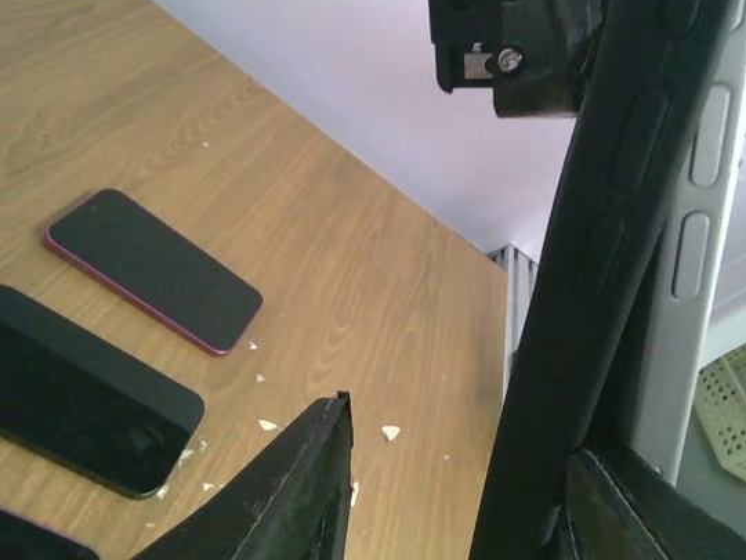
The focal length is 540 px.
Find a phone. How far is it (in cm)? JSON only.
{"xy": [112, 238], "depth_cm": 38.2}
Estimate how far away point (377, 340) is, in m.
0.507
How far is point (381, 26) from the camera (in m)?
0.654
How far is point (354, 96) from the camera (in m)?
0.706
